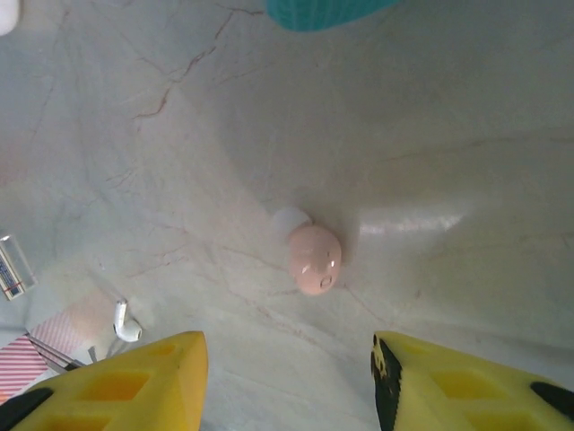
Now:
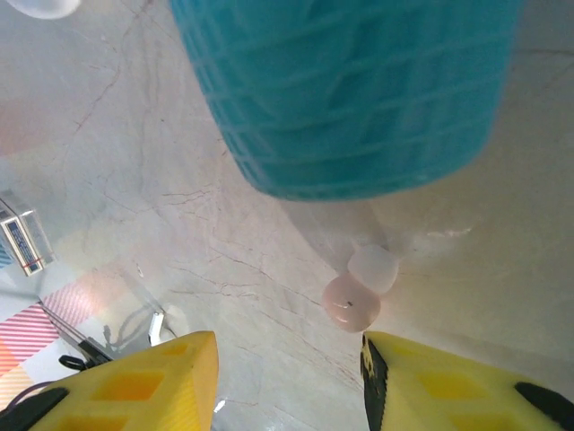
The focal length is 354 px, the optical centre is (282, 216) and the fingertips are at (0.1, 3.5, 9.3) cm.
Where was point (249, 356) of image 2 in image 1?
[195, 323]
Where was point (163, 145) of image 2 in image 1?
[97, 133]
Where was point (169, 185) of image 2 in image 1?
[107, 170]
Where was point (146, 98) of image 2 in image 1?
[78, 95]
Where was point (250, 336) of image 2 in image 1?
[192, 301]
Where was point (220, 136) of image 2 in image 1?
[134, 114]
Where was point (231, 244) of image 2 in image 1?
[160, 212]
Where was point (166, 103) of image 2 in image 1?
[92, 96]
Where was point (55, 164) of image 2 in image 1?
[20, 176]
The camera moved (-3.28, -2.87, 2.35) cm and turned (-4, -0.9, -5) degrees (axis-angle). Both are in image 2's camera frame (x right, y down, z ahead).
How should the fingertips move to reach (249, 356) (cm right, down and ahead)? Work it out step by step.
In image 1: (195, 323)
Lens distortion: small
Without the rotation = (195, 323) rotated by (4, 0.9, 5) degrees = (195, 289)
Disparity in y = 289 - 356 = -67 px
Pixels from centre = 289 - 216 = 73 px
Depth = (focal length · move down - pixels from centre · move ahead) / disparity = (354 · (-2.87) - 73 · 2.35) / (-67) = (-1015.98 - 171.55) / (-67) = -1187.53 / (-67) = 17.7 cm
Right of the camera = (x - centre x) · depth / focal length = (249 - 282) · 17.7 / 354 = -1.7 cm
Down from the camera = (y - centre y) · depth / focal length = (356 - 216) · 17.7 / 354 = 7.0 cm
Offset = (right, down, depth) - fingertips = (-1.7, 7.0, 17.7) - (0.1, 3.5, 9.3) = (-1.8, 3.5, 8.4) cm
Between the fingers? no
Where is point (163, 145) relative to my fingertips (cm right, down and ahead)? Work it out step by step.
In image 1: (97, 133)
Lens distortion: small
Without the rotation = (97, 133) rotated by (4, 0.9, 5) degrees = (109, 91)
Disparity in x = 109 - 163 = -54 px
Pixels from centre = 109 - 282 = -173 px
Depth = (focal length · move right - pixels from centre · move ahead) / disparity = (354 · (-3.28) - (-173) · 2.35) / (-54) = (-1161.12 - (-406.55)) / (-54) = -754.57 / (-54) = 14.0 cm
Right of the camera = (x - centre x) · depth / focal length = (163 - 282) · 14.0 / 354 = -4.7 cm
Down from the camera = (y - centre y) · depth / focal length = (145 - 216) · 14.0 / 354 = -2.8 cm
Offset = (right, down, depth) - fingertips = (-4.7, -2.8, 14.0) - (0.1, 3.5, 9.3) = (-4.8, -6.3, 4.7) cm
Between the fingers? no
